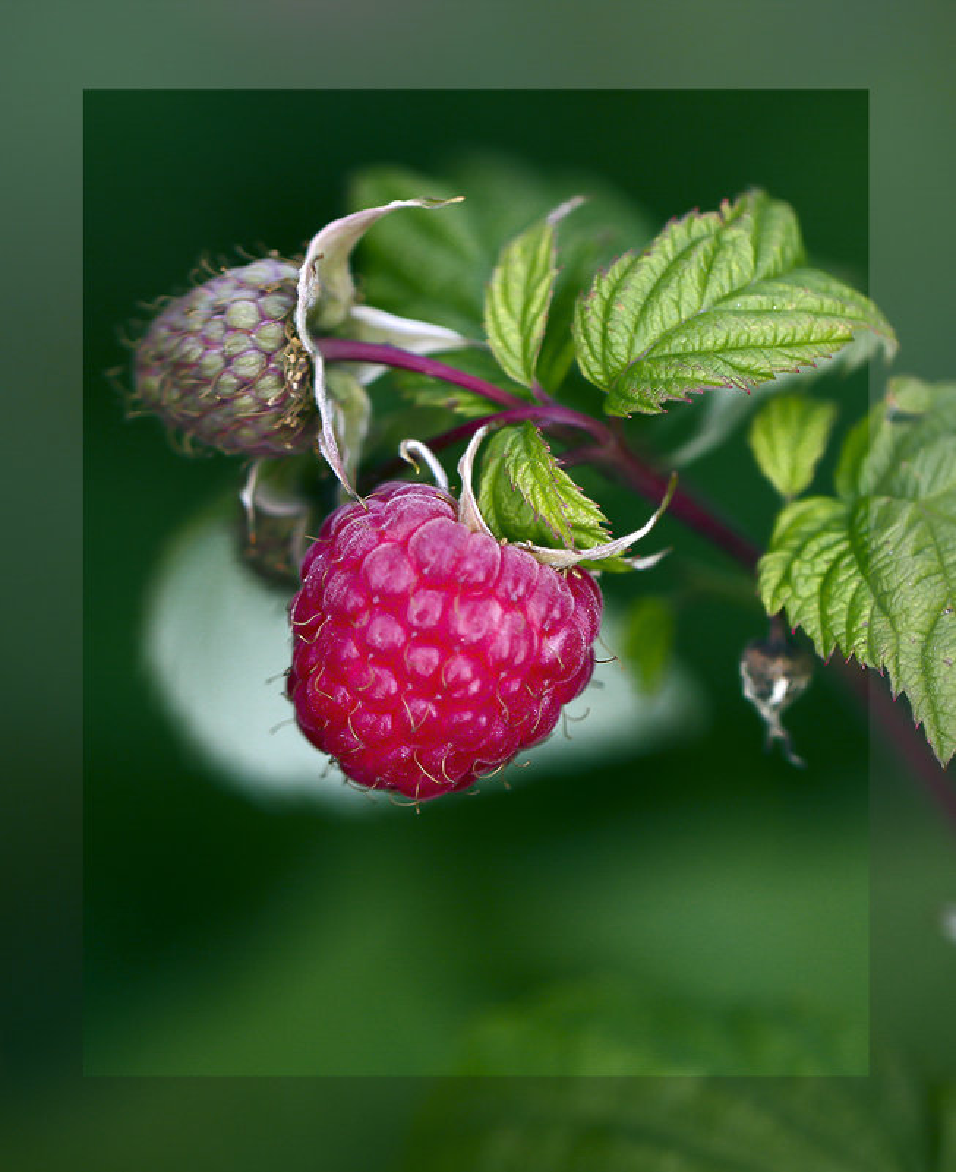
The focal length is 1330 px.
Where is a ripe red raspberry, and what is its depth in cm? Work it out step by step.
Pixel: (432, 644)
Endpoints: (294, 600), (581, 688)
Span in the image = √((581 - 294)² + (688 - 600)²) = 300 px
Physical span ≈ 1.9 cm
Distance from the camera = focal length · physical span / span in the image = 1330 · 1.9 / 300 = 8.4 cm
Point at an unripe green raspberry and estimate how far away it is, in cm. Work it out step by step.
Pixel: (232, 363)
Endpoints: (226, 269), (236, 451)
Span in the image = √((236 - 226)² + (451 - 269)²) = 182 px
Physical span ≈ 1.2 cm
Distance from the camera = focal length · physical span / span in the image = 1330 · 1.2 / 182 = 8.8 cm
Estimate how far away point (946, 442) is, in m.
0.097
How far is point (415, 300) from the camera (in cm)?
12.0
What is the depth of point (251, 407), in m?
0.085
